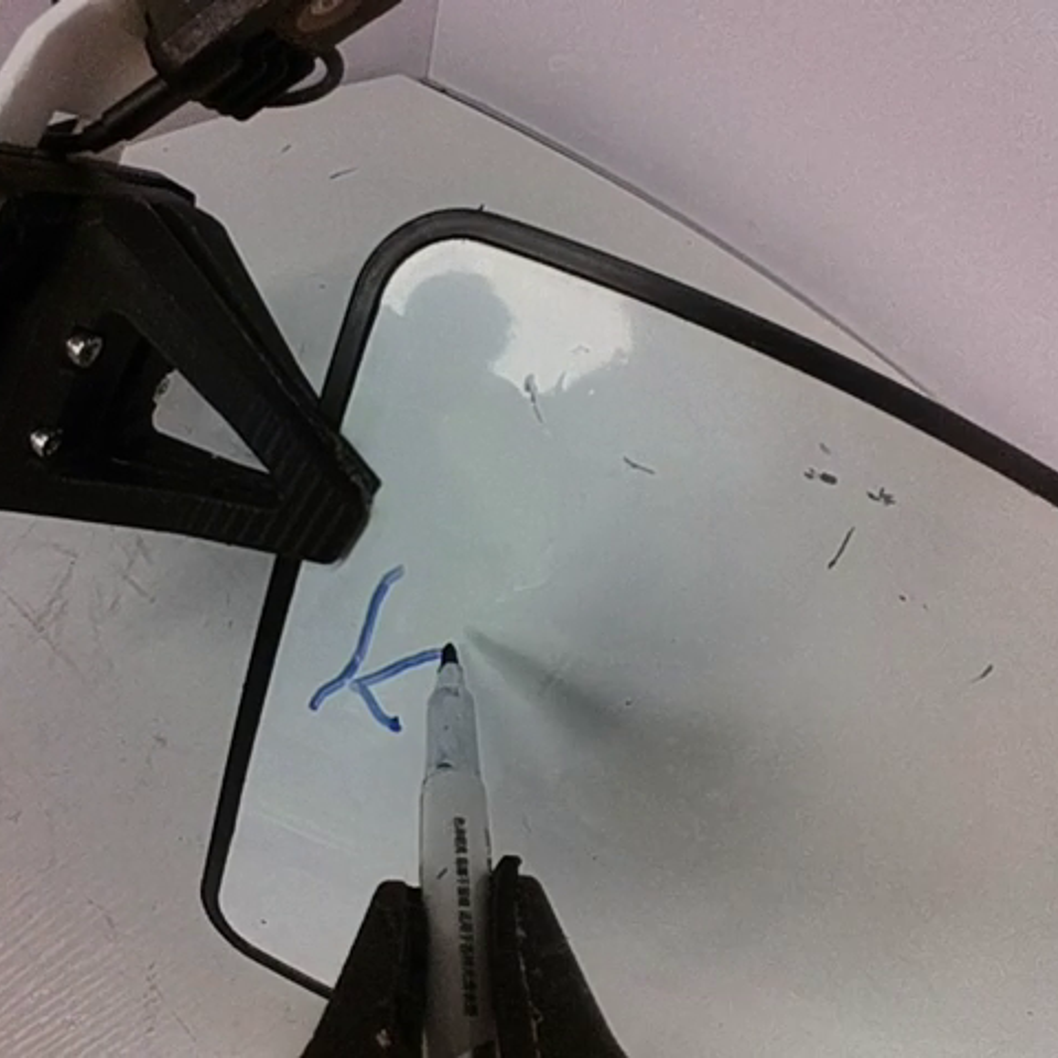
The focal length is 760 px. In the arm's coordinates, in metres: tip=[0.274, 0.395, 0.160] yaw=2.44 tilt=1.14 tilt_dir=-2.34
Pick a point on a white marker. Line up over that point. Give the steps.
White marker: pixel (452, 818)
Spot straight below the gripper: (469, 915)
Error right in the image ≈ -0.003 m
Error up in the image ≈ 0.012 m
Image right, in the arm's axes = (cos(yaw), sin(yaw)) = (cos(2.44), sin(2.44)) = (-0.764, 0.645)
Image up, in the arm's axes = (-sin(yaw), cos(yaw)) = (-0.645, -0.764)
Move = error right · image right + error up · image up = -0.003 · (-0.764, 0.645) + 0.012 · (-0.645, -0.764) = (-0.005, -0.011) m
Target = tip + move = (0.274, 0.395) + (-0.005, -0.011) = (0.269, 0.384) m
Distance to move = √((-0.005)² + (-0.011)²) = 0.012 m
Lined up to begin with (within 0.02 m)? 0.012 < 0.02, so yes
